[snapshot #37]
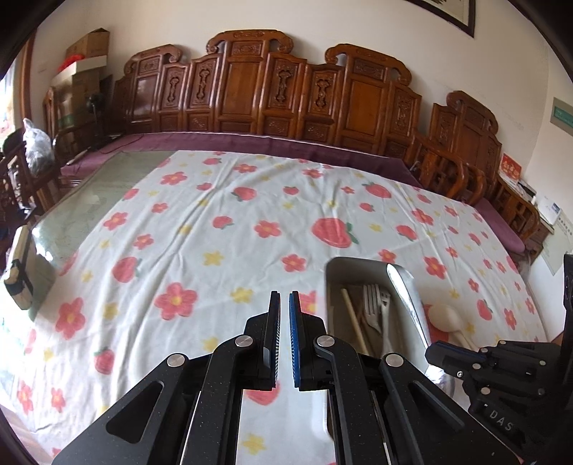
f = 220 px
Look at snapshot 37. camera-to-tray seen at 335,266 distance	10 in.
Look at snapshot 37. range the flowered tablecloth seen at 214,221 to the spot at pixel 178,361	13 in.
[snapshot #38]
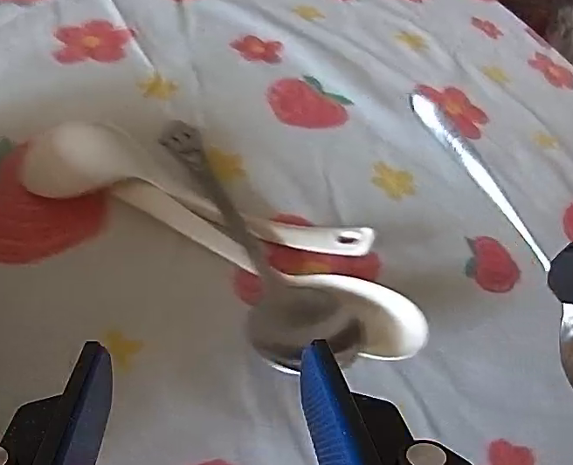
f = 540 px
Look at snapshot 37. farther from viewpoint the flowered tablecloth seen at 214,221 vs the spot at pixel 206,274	The flowered tablecloth seen at 214,221.
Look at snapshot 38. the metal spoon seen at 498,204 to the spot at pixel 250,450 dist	8 in.
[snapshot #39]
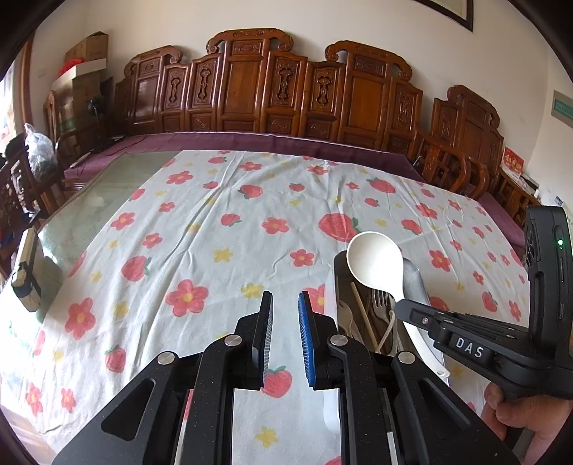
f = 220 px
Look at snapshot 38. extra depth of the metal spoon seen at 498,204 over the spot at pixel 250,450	4 in.
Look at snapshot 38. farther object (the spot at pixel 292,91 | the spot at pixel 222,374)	The spot at pixel 292,91.
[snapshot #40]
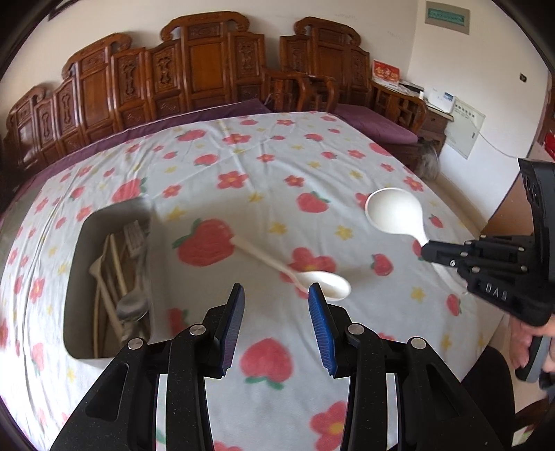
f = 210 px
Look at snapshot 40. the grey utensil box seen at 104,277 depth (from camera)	8 in.
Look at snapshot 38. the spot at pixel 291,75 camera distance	13 in.
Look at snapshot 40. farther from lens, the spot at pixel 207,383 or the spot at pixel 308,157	The spot at pixel 308,157.
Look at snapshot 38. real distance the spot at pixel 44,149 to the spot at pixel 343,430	8 in.
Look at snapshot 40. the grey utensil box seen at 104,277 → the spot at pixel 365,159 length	22 in.
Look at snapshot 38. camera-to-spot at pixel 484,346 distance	9 in.
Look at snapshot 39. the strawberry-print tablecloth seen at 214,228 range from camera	14 in.
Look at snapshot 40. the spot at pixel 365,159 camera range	18 in.
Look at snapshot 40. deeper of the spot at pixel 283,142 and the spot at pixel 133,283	The spot at pixel 283,142.
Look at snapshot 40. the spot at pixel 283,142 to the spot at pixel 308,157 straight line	3 in.
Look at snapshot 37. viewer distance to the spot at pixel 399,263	14 in.
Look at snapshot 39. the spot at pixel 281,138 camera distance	41 in.
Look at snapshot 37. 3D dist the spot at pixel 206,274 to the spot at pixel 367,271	8 in.
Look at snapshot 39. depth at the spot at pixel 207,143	38 in.
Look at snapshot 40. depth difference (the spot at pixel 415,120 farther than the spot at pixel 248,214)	26 in.
